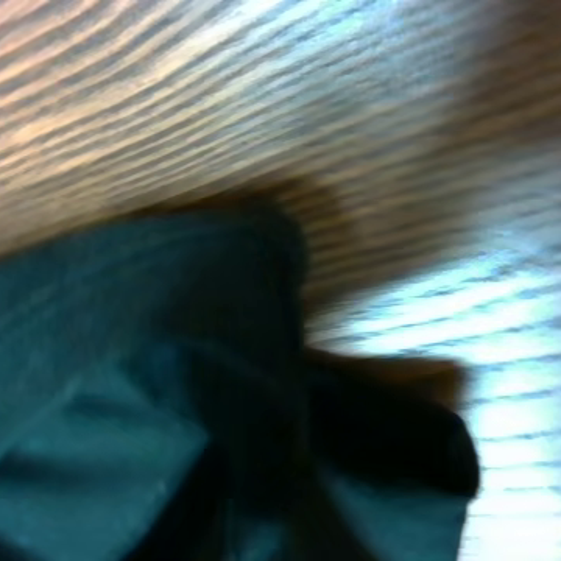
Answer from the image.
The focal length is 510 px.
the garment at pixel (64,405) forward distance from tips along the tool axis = 24mm
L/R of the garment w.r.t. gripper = Left
